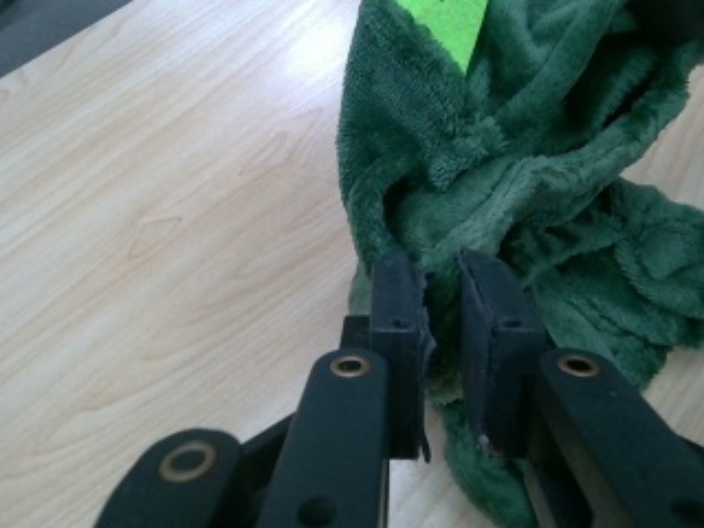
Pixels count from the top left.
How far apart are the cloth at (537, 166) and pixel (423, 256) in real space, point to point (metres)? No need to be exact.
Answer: 0.04 metres.
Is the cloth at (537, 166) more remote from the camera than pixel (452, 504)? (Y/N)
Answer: N.
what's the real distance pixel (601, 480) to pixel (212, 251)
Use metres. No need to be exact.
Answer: 0.21 metres.
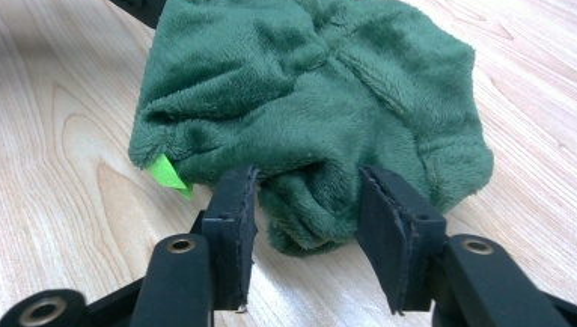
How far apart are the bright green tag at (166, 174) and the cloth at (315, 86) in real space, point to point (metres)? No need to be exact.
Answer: 0.07 metres.
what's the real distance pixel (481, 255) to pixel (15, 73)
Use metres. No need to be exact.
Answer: 0.26 metres.
